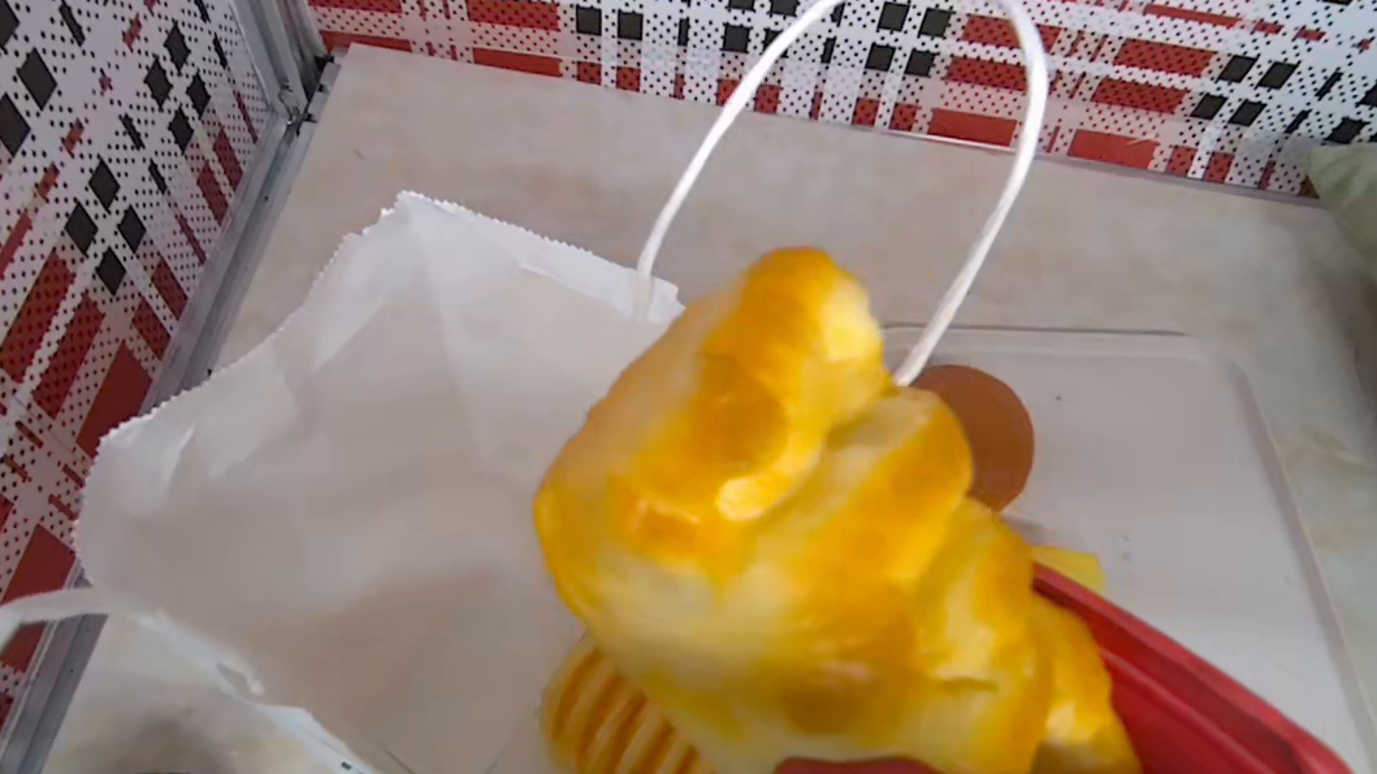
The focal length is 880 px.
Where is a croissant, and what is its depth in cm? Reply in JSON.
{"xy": [787, 574], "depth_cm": 11.6}
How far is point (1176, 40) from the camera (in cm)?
62.2
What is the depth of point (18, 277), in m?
0.440
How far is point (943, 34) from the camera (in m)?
0.635
